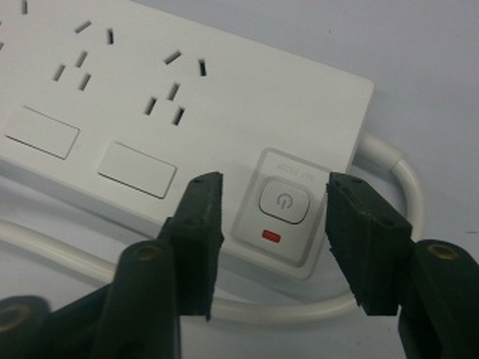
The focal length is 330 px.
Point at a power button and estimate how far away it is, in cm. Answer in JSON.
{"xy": [285, 201], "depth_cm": 12.0}
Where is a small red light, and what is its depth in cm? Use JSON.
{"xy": [270, 235], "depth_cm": 11.8}
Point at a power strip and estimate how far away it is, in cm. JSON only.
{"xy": [101, 97], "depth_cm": 13.4}
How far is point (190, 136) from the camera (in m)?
0.128
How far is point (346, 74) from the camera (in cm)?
13.1
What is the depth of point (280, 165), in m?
0.124
